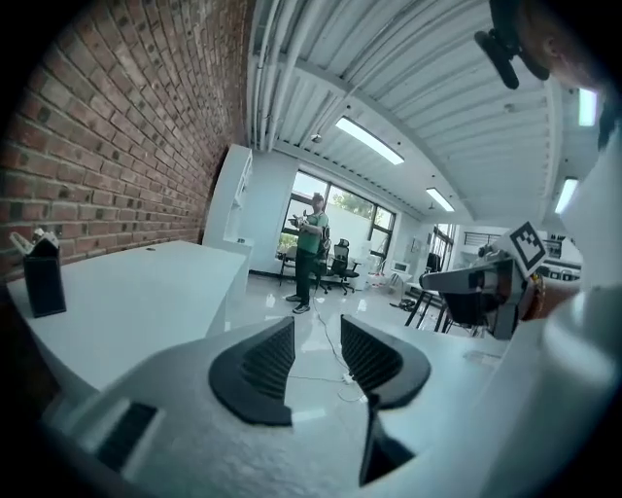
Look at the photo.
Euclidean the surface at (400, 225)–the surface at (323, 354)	4.4 m
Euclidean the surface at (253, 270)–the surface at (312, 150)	2.9 m
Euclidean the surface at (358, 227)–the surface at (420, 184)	1.9 m
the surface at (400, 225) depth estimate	4.3 m
